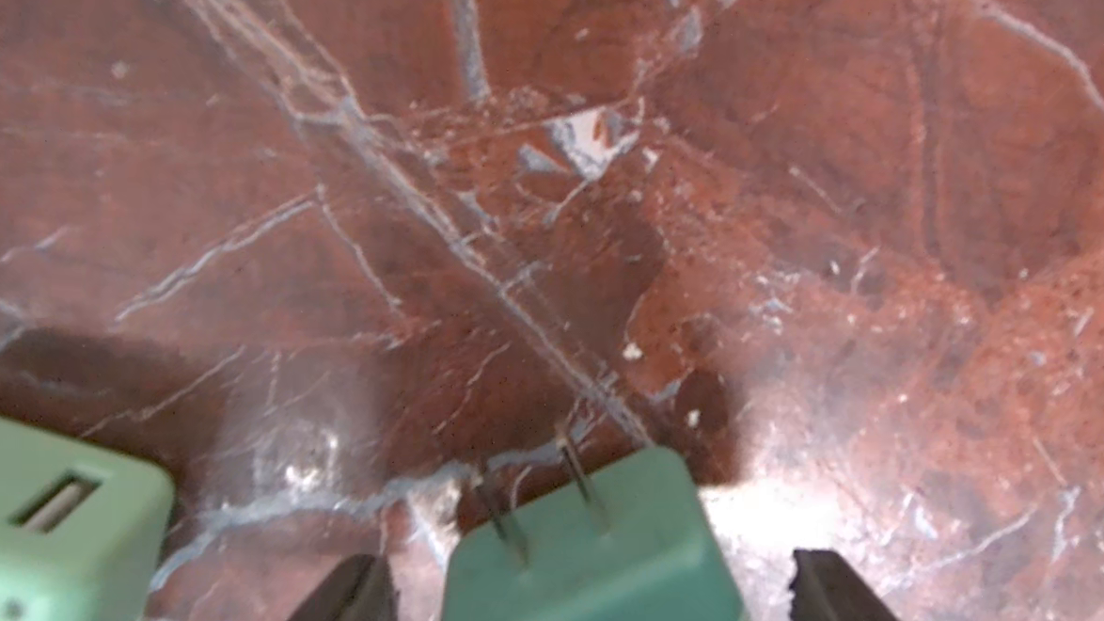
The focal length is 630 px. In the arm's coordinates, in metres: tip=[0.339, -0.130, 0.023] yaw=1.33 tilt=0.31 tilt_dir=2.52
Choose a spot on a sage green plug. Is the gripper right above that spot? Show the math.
Sage green plug: at (599, 606)
Going straight down, the gripper lands at: (589, 584)
Offset right in the image ~ 0.001 m
Offset up in the image ~ 0.006 m, after correcting for the viewing angle (in raw pixels, the point is below the landing spot)
Image right, in the arm's axes = (cos(yaw), sin(yaw)) = (cos(1.33), sin(1.33)) = (0.238, 0.971)
Image up, in the arm's axes = (-sin(yaw), cos(yaw)) = (-0.971, 0.238)
Move = offset right * image right + offset up * image up = 0.001 * (0.238, 0.971) + 0.006 * (-0.971, 0.238) = (-0.006, 0.002) m
Goal = tip + move = (0.339, -0.130) + (-0.006, 0.002) = (0.333, -0.128) m
Length of the move = sqrt((-0.006)**2 + 0.002**2) = 0.006 m
Lined up (within 0.02 m)? 0.006 < 0.02, so yes
